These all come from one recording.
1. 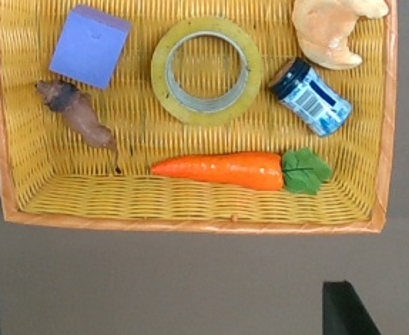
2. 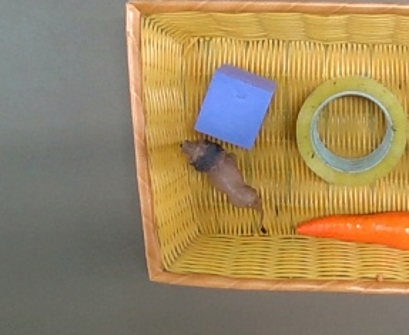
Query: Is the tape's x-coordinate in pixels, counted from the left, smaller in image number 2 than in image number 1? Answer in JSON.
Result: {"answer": "no"}
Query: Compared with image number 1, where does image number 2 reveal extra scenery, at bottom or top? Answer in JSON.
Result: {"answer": "top"}
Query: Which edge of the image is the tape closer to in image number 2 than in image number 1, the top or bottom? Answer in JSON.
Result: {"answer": "bottom"}
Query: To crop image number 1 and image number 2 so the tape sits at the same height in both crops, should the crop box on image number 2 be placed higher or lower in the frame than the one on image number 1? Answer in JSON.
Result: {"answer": "lower"}
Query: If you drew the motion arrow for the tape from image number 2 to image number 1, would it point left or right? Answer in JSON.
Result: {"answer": "left"}
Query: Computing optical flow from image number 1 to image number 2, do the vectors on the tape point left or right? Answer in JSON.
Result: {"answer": "right"}
